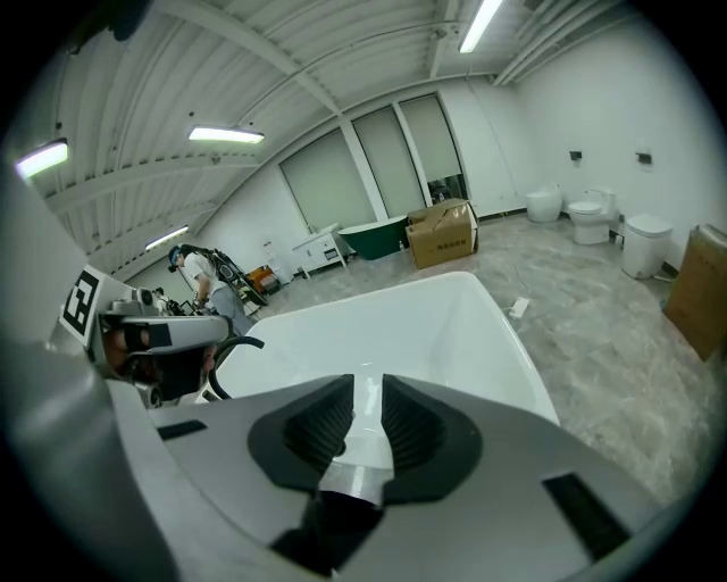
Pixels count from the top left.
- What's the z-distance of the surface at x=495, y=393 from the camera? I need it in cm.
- 42cm.
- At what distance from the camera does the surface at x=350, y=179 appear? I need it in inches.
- 121in.
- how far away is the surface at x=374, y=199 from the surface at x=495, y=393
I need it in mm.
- 3504mm.
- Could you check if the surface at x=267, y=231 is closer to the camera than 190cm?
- No.
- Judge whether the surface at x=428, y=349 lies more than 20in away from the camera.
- Yes.
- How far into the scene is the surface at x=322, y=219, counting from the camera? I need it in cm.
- 363cm.
